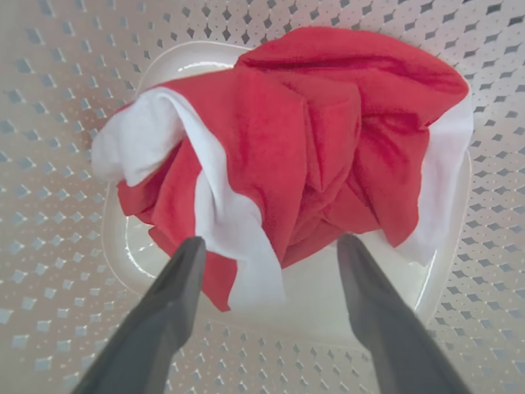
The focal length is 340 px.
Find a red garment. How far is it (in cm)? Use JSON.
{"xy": [315, 124], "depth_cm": 17.7}
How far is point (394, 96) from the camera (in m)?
0.205
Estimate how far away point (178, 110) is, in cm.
15.8
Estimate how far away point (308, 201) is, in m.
0.189
